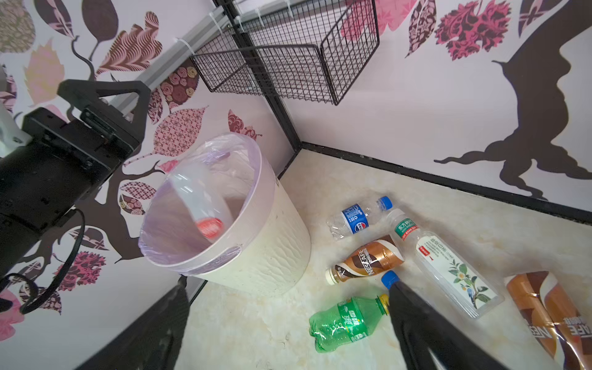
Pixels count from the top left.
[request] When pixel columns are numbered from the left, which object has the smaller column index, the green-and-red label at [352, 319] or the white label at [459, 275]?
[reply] the green-and-red label
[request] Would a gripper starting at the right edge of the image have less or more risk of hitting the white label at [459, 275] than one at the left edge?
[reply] more
